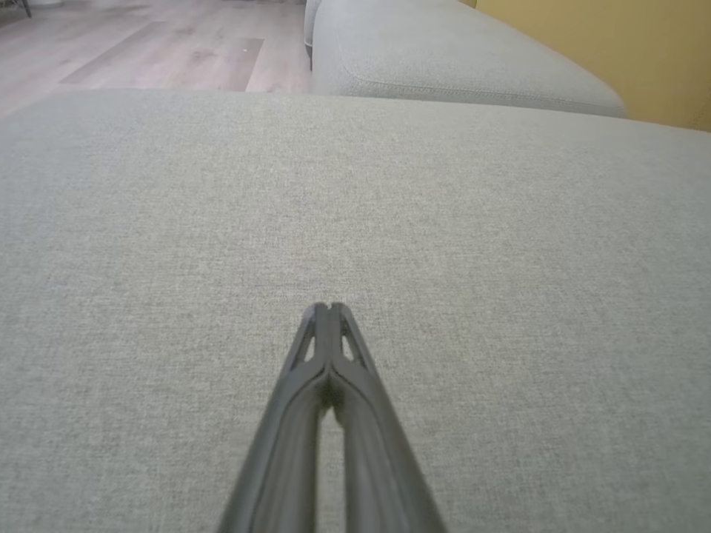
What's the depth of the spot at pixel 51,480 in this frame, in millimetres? Approximately 117 mm.
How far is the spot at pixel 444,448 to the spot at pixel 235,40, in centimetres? Estimated: 244.7 cm.
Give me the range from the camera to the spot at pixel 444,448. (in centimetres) Estimated at 14.6 cm.
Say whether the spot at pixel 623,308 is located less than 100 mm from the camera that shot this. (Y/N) N
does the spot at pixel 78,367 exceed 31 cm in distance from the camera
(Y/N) N
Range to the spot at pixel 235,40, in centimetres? The spot at pixel 235,40 sits about 204.3 cm away.
